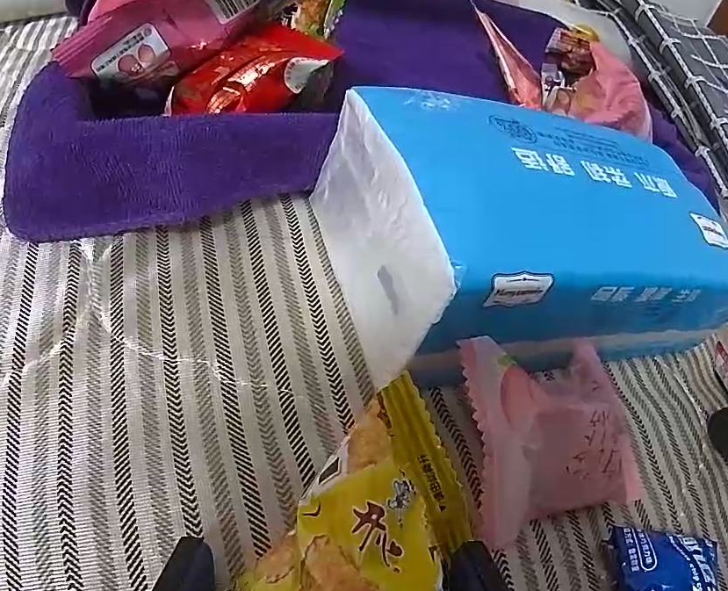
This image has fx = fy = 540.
Distance of pixel x=375, y=46 from the lens in centimetres? Approx. 31 cm.
What's the distance between pixel x=507, y=212 and pixel x=121, y=381 in centimetres? Approx. 12 cm.
Can you tell me whether pixel x=363, y=144 or pixel x=507, y=212 is closer to the camera? Pixel x=507, y=212.
Pixel x=185, y=10 — depth in centimetres? Approx. 18 cm.
camera to pixel x=20, y=315 distance pls
Answer in centimetres. Approx. 15 cm.
Please report the distance between the lens and pixel x=47, y=284. Answer in centimetres. Approx. 16 cm.
Next, the distance between pixel x=47, y=284 and pixel x=185, y=10. Answer in centimetres. Approx. 12 cm.
